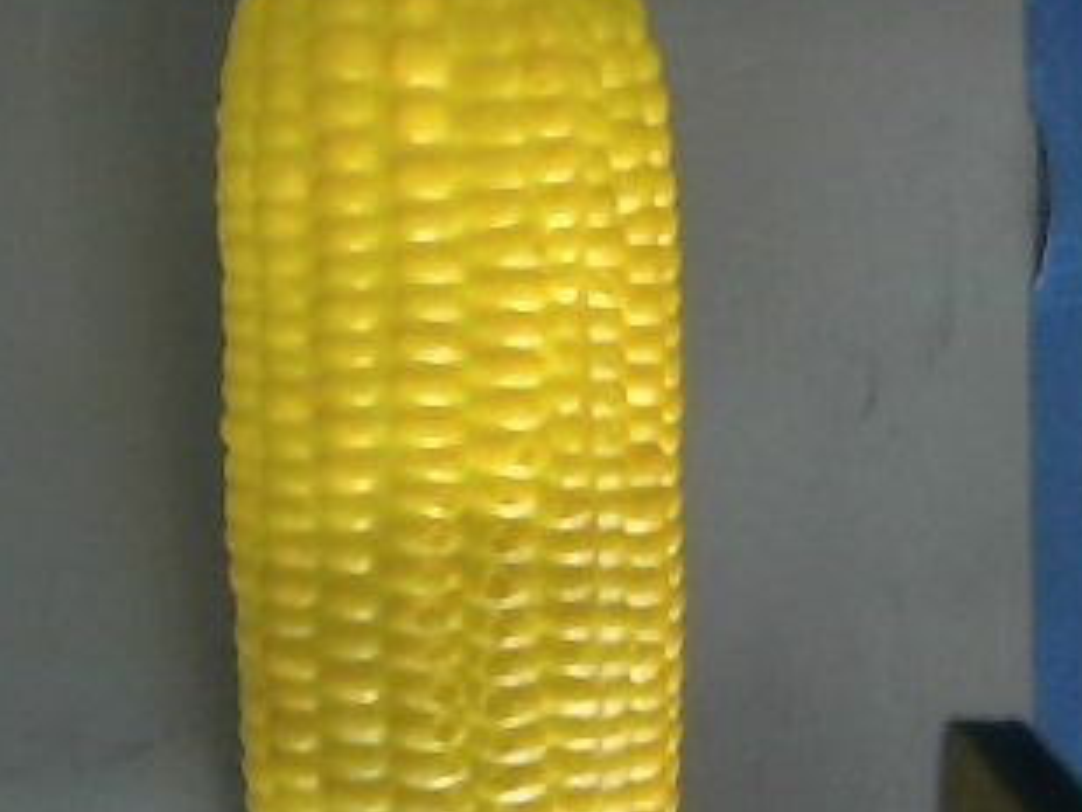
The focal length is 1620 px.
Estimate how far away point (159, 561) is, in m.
0.20
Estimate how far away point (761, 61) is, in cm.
20.9
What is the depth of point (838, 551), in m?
0.21
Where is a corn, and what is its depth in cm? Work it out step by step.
Location: (446, 187)
Opposite edges: (228, 476), (676, 464)
Size in pixels = √((676 - 228)² + (476 - 464)²) = 448 px
Actual size ≈ 4.8 cm
Distance = focal length · actual size / size in pixels = 1620 · 4.8 / 448 = 17.4 cm
